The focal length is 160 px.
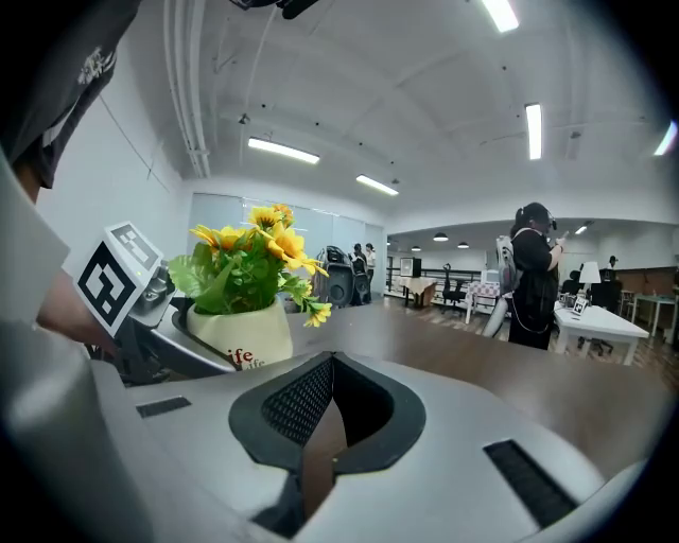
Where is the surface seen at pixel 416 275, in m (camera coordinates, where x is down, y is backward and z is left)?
(0.097, -3.304, -1.706)

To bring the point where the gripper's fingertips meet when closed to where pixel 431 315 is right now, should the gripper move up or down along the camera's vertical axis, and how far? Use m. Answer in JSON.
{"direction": "down", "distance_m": 0.823}

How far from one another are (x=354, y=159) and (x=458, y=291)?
3622 mm

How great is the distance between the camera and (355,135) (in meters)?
2.630

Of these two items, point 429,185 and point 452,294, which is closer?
point 452,294

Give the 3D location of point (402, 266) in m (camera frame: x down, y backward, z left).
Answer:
(-0.095, -3.593, -1.500)

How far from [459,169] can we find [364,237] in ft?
10.131

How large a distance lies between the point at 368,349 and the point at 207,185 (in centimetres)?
377.2

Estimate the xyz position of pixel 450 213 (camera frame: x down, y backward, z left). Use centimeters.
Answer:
(-141.8, -338.9, -277.7)

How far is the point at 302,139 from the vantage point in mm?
2563

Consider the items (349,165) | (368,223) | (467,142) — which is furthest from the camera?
(368,223)

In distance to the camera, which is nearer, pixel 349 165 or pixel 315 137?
pixel 315 137

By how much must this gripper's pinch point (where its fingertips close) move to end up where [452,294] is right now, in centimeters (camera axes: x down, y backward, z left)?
(41.3, -266.4, -226.3)

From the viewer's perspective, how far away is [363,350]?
14.82 inches

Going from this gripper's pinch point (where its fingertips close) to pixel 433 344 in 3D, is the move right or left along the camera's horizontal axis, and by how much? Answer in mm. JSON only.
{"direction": "right", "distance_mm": 273}

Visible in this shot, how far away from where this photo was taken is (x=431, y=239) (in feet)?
17.861

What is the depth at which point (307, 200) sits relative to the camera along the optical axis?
353.8cm

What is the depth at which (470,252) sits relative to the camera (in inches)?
175.96

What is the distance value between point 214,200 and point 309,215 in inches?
79.81

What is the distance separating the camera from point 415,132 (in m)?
2.318

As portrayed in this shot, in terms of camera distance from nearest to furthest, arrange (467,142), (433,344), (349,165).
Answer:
(433,344) → (467,142) → (349,165)

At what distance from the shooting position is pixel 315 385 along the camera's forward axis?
0.105 meters

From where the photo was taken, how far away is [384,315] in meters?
0.683

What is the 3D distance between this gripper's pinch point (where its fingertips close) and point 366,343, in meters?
0.358

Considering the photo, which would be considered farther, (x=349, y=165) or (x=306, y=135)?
(x=349, y=165)

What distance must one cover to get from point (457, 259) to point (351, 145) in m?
4.908

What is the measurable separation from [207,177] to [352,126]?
9.677ft
